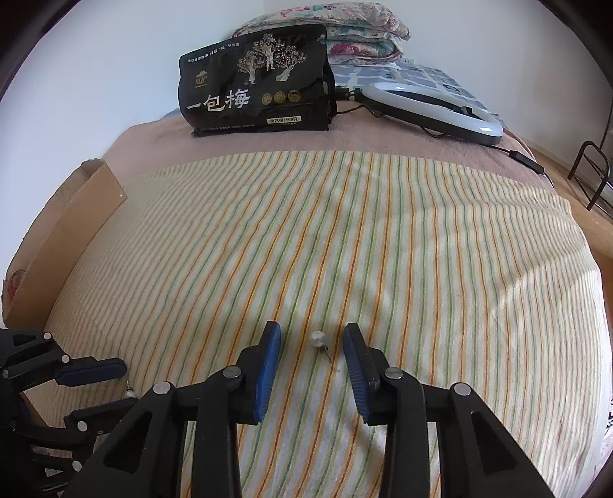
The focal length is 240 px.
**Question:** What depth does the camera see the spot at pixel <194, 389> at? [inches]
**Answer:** 2.8

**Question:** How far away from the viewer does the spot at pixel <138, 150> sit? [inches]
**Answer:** 13.6

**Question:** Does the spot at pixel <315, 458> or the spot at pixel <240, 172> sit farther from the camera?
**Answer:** spot at pixel <240, 172>

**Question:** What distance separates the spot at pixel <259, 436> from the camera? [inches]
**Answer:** 3.8

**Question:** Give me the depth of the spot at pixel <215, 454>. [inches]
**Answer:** 1.7

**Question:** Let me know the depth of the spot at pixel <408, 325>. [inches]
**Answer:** 4.7

